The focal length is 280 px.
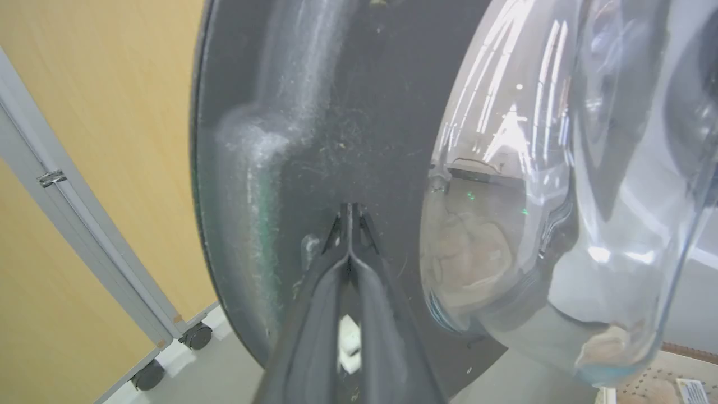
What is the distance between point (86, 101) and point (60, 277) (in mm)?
273

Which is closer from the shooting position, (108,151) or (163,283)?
(108,151)

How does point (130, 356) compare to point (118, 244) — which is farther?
point (130, 356)

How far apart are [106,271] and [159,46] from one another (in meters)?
0.37

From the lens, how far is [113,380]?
20.25 inches

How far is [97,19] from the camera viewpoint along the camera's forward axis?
32.3 centimetres

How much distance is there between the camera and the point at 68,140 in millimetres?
351

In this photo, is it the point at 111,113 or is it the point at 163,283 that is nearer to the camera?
the point at 111,113

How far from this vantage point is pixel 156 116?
408 millimetres

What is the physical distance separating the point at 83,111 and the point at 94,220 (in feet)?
0.54

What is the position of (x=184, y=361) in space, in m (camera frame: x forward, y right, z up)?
(0.623, -0.397, -0.385)

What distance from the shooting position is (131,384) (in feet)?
1.84

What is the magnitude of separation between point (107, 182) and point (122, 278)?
0.18 meters

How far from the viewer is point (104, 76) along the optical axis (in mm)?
351

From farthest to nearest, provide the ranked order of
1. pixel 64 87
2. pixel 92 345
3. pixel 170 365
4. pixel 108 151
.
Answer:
pixel 170 365, pixel 92 345, pixel 108 151, pixel 64 87

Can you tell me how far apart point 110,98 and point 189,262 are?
1.029ft

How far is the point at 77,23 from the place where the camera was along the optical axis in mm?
313

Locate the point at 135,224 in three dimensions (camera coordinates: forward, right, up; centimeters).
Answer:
(44.4, -36.3, -4.7)

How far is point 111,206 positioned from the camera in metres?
0.41

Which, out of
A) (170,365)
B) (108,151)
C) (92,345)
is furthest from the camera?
(170,365)

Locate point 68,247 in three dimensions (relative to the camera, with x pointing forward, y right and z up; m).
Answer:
(0.394, -0.433, -0.078)

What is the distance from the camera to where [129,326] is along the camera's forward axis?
50.0 cm

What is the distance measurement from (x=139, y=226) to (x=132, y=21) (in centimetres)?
31.0
